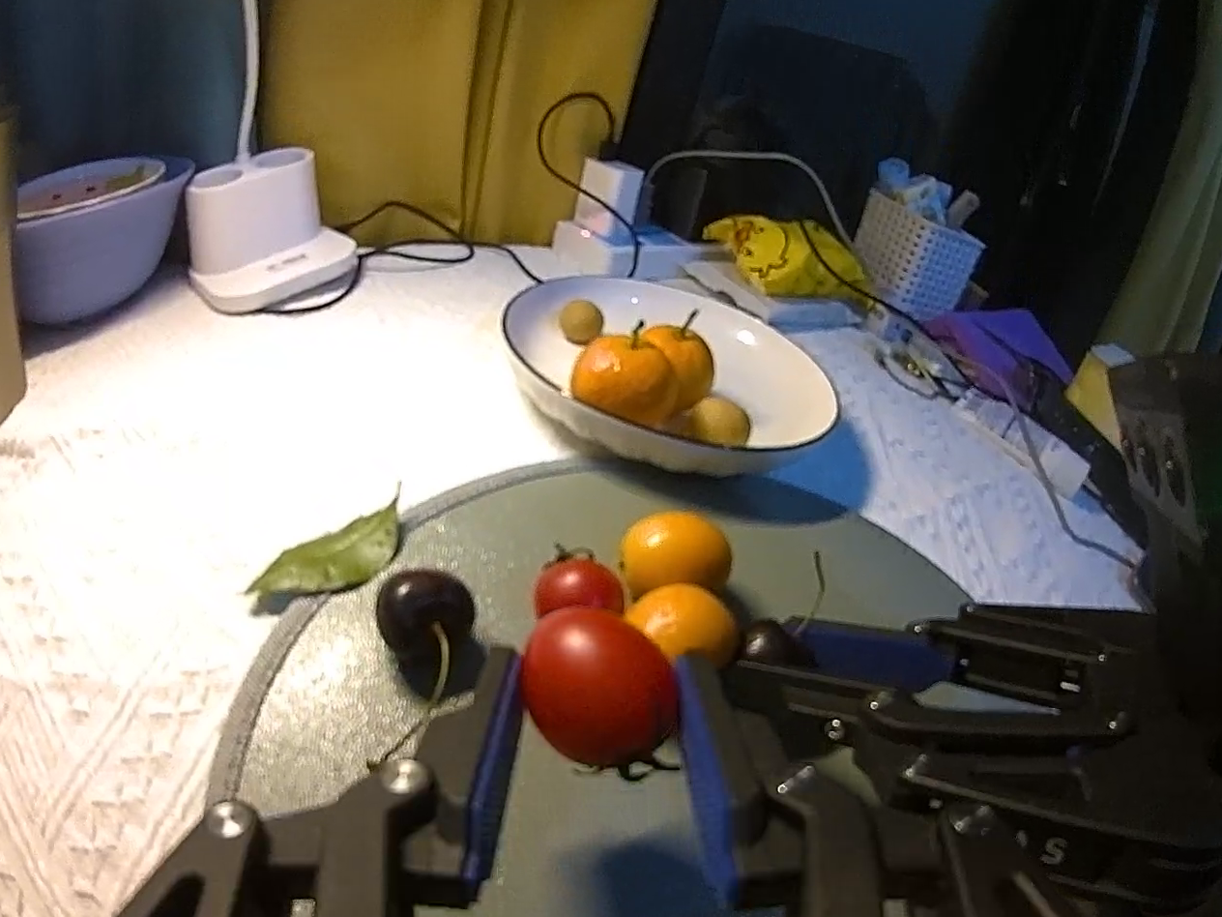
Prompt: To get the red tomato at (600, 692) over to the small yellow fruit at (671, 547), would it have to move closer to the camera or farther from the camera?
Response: farther

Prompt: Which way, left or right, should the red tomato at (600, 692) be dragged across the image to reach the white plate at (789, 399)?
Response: right

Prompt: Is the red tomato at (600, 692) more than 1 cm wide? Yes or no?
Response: yes

